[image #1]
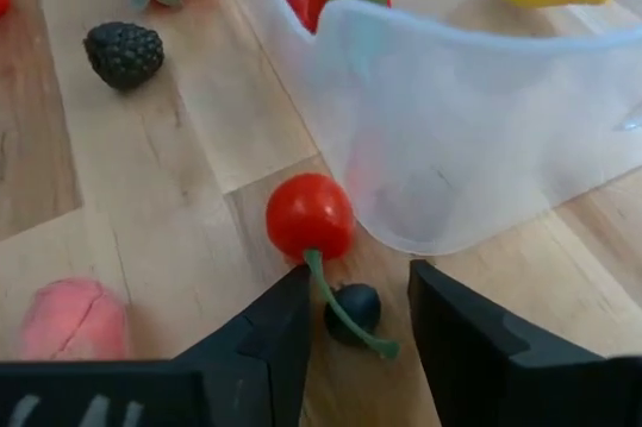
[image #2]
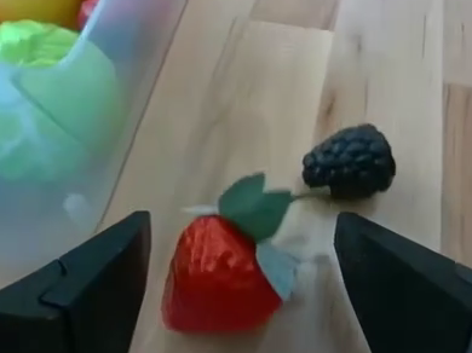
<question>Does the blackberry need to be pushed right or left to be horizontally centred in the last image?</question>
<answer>Left</answer>
